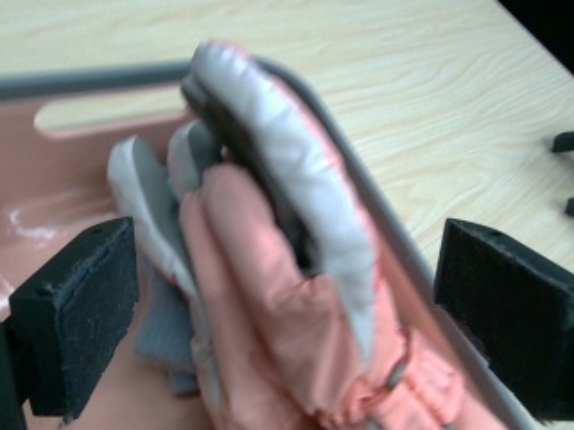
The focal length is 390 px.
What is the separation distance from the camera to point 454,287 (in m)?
0.094

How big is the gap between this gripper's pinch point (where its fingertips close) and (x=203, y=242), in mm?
43

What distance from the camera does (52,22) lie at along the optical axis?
285 millimetres

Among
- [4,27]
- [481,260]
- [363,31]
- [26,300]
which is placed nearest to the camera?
[26,300]

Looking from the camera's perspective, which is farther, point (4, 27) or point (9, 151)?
point (4, 27)

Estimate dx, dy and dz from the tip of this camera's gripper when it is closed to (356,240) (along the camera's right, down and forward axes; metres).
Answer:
(0.020, 0.000, 0.001)

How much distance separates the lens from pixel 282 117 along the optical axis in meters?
0.113

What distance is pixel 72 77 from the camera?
0.534ft

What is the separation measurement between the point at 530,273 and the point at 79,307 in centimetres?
8.2

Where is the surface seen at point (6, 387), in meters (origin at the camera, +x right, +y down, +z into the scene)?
(-0.037, 0.023, 0.048)

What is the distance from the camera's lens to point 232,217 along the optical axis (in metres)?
0.130

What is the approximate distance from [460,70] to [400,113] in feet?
0.477

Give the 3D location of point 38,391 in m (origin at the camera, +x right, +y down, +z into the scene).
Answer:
(-0.043, 0.030, 0.063)

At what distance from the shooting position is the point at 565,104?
21.22 inches

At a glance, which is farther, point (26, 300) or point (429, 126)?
point (429, 126)

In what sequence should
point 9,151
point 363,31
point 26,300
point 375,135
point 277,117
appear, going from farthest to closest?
1. point 363,31
2. point 375,135
3. point 9,151
4. point 277,117
5. point 26,300

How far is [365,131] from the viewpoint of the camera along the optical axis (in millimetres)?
362

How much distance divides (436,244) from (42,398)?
31.1 cm

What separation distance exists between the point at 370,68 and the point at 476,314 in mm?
372

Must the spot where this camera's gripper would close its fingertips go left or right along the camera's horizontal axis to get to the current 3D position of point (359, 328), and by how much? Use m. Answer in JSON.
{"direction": "right", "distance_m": 0.022}

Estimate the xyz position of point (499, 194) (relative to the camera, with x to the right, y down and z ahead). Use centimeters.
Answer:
(20.4, -2.0, 39.3)

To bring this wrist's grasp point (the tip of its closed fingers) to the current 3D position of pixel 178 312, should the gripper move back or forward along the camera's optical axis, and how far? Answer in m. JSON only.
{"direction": "forward", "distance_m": 0.069}

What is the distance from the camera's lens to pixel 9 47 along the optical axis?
26.1cm

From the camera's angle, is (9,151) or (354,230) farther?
(9,151)

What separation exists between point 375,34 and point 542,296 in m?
0.441

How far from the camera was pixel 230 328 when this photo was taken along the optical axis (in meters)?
0.142

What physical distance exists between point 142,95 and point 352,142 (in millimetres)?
179
